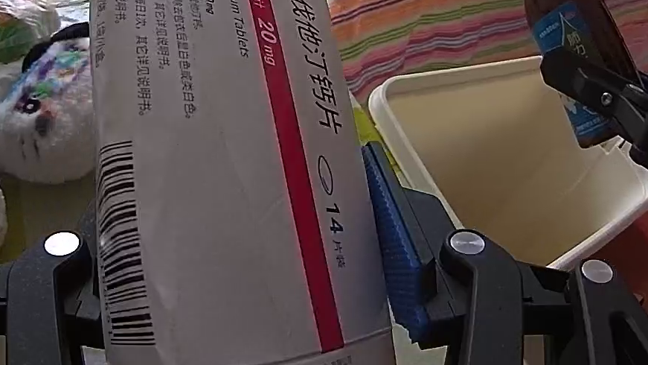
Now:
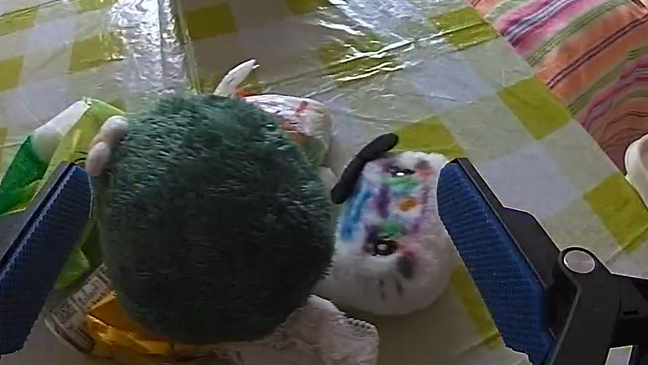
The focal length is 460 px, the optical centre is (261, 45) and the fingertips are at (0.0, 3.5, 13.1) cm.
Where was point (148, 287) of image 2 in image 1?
out of view
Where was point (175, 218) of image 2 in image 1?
out of view
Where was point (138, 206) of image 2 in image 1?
out of view
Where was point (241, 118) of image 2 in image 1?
out of view
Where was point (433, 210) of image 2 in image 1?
[85, 79]
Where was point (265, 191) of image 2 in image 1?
out of view
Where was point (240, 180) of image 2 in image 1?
out of view
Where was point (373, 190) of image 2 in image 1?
[44, 60]
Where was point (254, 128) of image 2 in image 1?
out of view
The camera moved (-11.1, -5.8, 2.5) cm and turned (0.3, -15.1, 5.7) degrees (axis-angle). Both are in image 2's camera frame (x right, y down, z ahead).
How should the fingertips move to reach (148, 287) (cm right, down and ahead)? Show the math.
Same point in image 1: out of view, so can't triangulate
Depth by eye ~ 14.9 cm
Right of the camera ~ -4.2 cm
Down from the camera ~ 8.9 cm
From the fingertips = (right, down, depth) - fingertips = (-4.2, 8.9, 14.9) - (0.0, 3.5, 13.1) = (-4.2, 5.4, 1.8) cm
Between the fingers? no
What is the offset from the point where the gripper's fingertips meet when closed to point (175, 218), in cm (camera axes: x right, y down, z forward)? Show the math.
Same point in image 1: out of view, so can't triangulate
Depth by eye ~ 15.5 cm
Right of the camera ~ -3.1 cm
Down from the camera ~ 6.2 cm
From the fingertips = (right, down, depth) - fingertips = (-3.1, 6.2, 15.5) - (0.0, 3.5, 13.1) = (-3.1, 2.7, 2.4) cm
Between the fingers? no
